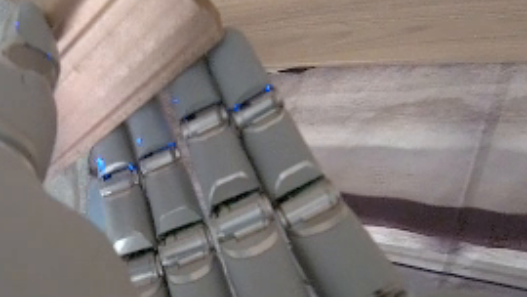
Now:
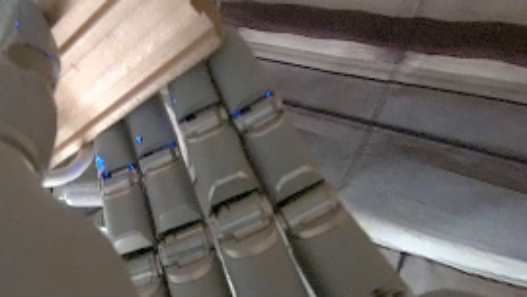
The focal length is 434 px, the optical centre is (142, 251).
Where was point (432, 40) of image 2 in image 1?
[489, 232]
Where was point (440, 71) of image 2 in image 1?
[506, 266]
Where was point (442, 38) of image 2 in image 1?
[500, 230]
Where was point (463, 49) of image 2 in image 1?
out of view
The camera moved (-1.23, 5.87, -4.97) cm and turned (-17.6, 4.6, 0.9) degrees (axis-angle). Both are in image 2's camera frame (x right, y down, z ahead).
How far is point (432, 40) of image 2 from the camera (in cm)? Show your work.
In image 1: (489, 232)
Lens distortion: small, but non-square pixels can throw off triangulation
Depth ~ 48.9 cm
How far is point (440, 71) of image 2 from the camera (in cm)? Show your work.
In image 1: (506, 266)
Lens distortion: small, but non-square pixels can throw off triangulation
Depth ~ 48.2 cm
